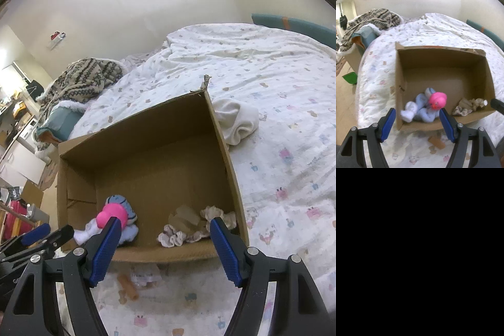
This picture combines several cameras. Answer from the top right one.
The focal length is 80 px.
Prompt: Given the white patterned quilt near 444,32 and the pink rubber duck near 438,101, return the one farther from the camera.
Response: white patterned quilt

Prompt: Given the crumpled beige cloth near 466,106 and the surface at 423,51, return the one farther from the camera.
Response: crumpled beige cloth near 466,106

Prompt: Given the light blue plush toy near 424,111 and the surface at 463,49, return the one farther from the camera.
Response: surface at 463,49

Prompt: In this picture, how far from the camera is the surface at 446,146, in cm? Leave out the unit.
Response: 16.8

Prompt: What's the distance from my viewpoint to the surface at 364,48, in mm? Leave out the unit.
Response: 353

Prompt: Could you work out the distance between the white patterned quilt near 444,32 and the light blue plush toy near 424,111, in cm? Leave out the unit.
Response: 78.7

